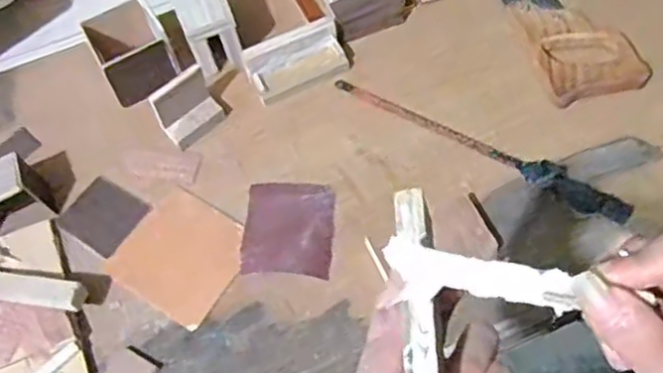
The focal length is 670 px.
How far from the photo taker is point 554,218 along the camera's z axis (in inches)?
24.00

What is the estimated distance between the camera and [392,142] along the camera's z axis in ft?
2.203

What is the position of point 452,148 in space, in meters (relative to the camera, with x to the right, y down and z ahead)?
(0.120, -0.038, 0.660)

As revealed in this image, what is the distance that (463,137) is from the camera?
26.56 inches

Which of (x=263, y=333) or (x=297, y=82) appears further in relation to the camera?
(x=297, y=82)

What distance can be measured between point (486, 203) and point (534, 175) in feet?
0.170

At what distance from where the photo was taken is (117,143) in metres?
0.688

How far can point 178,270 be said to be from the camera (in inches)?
24.16

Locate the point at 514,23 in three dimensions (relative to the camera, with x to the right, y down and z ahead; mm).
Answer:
(198, -177, 720)

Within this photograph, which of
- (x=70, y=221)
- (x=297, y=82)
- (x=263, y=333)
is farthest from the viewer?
(x=297, y=82)

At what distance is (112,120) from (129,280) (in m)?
0.186

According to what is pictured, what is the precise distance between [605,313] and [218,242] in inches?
17.13

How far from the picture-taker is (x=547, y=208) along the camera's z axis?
613 mm

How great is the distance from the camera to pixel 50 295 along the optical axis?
0.580 m

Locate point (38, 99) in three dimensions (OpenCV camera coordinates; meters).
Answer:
(-0.317, -0.094, 0.719)

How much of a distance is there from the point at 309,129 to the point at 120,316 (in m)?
0.258

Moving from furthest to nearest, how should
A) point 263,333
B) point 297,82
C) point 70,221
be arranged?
1. point 297,82
2. point 70,221
3. point 263,333

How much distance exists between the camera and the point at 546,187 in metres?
0.618

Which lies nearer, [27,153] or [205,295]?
[205,295]

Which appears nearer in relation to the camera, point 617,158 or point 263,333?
point 263,333

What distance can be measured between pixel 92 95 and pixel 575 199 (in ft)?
1.661

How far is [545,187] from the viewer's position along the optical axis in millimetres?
619

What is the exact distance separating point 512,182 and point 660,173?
14.8 centimetres
